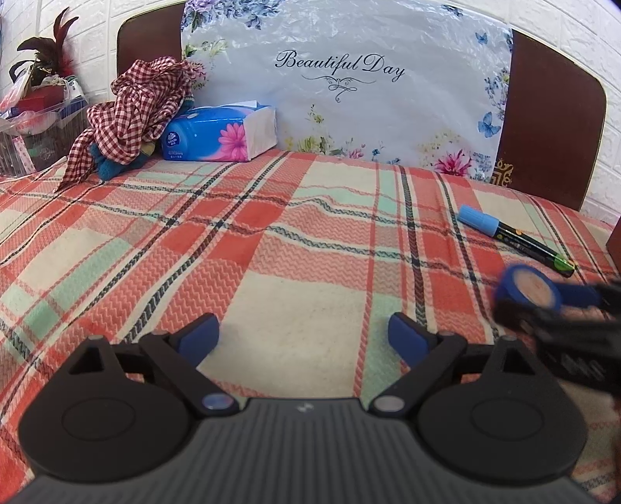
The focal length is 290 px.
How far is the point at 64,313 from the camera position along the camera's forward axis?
0.135m

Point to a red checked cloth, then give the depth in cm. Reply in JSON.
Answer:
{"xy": [135, 112], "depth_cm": 27.6}

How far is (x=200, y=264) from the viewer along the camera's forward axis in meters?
0.186

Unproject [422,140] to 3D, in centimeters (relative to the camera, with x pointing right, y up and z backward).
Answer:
(15.9, 15.8, -36.7)

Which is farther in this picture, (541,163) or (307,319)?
(541,163)

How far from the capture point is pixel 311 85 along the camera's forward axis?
0.354 metres

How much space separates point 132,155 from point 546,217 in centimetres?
53.6

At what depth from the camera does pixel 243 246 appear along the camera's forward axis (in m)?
0.204

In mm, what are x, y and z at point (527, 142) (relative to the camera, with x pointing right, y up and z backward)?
(330, 164, -323)

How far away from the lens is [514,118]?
1.021 ft

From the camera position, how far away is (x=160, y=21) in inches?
12.51

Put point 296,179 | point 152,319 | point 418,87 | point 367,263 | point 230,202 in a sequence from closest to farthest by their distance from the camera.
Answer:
1. point 152,319
2. point 367,263
3. point 230,202
4. point 296,179
5. point 418,87

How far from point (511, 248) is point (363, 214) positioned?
0.497 feet

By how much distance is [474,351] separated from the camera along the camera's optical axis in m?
0.082

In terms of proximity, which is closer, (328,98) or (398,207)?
(398,207)

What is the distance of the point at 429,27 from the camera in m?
0.274

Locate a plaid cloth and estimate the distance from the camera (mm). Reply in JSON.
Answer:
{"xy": [272, 240], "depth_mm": 211}

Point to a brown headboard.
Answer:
(552, 116)

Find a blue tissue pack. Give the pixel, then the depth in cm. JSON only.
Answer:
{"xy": [221, 133], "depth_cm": 32.0}

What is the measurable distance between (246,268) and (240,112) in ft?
0.745

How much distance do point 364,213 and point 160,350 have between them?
0.206m
